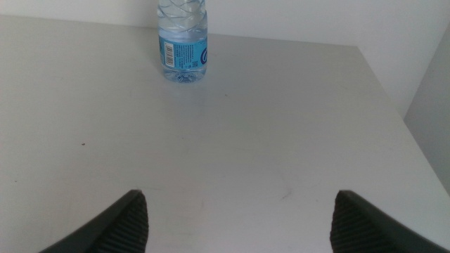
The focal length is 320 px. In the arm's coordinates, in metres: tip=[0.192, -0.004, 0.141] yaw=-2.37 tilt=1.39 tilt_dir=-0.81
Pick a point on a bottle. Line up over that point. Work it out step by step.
Bottle: pixel (181, 13)
Going straight down, the gripper lands: below the image
Error right in the image: about -0.061 m
Error up in the image: about 0.336 m
Image right, in the arm's axes = (cos(yaw), sin(yaw)) = (cos(-2.37), sin(-2.37)) = (-0.717, -0.697)
Image up, in the arm's axes = (-sin(yaw), cos(yaw)) = (0.697, -0.717)
Move = error right * image right + error up * image up = -0.061 * (-0.717, -0.697) + 0.336 * (0.697, -0.717) = (0.278, -0.198) m
Goal = tip + move = (0.192, -0.004) + (0.278, -0.198) = (0.470, -0.202) m
Distance to move = sqrt(0.278^2 + (-0.198)^2) = 0.341 m
Already lined up (within 0.02 m)? 0.341 >= 0.02, so no
